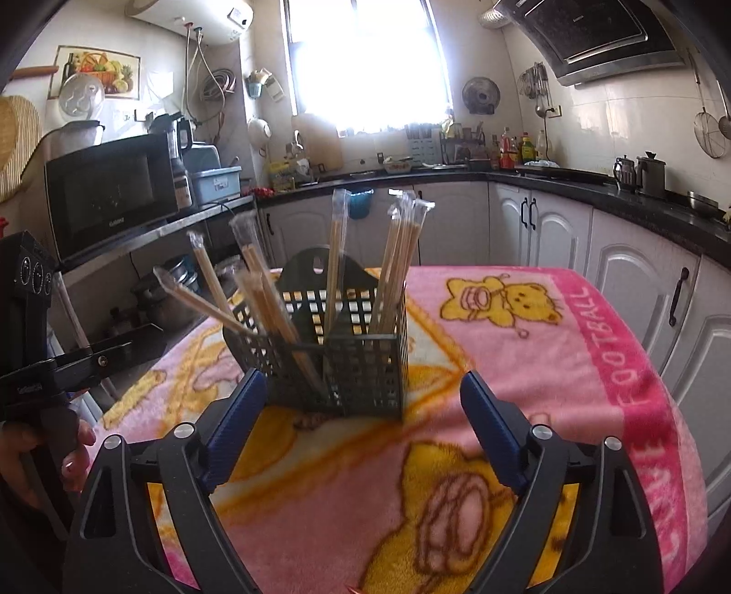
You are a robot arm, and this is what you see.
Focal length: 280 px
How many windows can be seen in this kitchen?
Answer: There is one window.
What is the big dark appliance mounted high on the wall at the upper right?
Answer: It is a range hood.
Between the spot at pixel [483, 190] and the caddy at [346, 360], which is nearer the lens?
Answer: The caddy at [346, 360]
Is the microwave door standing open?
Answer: No, the microwave door is closed.
